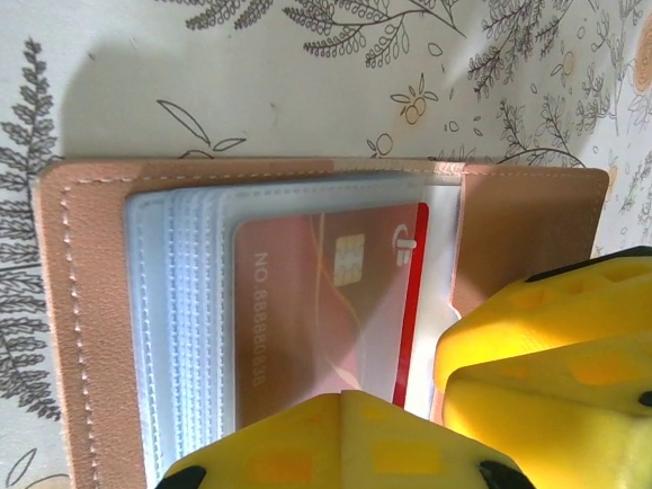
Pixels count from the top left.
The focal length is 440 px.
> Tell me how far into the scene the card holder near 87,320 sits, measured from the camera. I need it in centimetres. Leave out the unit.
7
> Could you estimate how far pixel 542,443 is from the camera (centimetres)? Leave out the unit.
8
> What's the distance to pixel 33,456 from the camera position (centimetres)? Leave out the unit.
8
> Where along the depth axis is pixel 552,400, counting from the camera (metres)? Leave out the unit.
0.07
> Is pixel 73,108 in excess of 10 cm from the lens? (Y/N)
N.
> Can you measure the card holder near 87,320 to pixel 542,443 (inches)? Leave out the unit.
3
